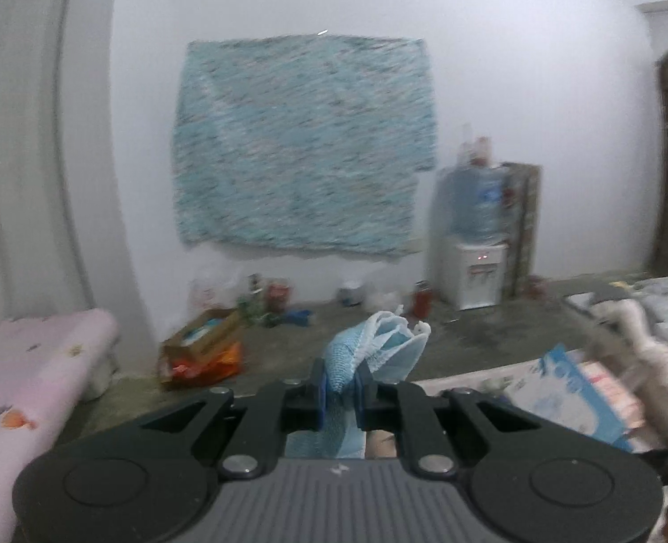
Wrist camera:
Is the point at (278, 60) nearer to the point the photo was taken from than the point at (544, 224)? Answer yes or no.
Yes.

The point at (223, 495) or the point at (606, 389), farther from camera? Answer in a sentence.
In terms of distance to the camera, between the point at (223, 495) and the point at (606, 389) the larger belongs to the point at (606, 389).

What's the z-distance of the point at (432, 150) from the camera? Answer in a sentence.
Measured from the camera, the point at (432, 150) is 159.0 cm away.

How far apart, point to point, are the point at (432, 150) and the point at (158, 536)? Answer in a sentence.
Measured point to point, the point at (432, 150) and the point at (158, 536) are 177.2 cm apart.

Less than 50 cm from the camera: is that where the point at (455, 369) is? Answer yes or no.
No.

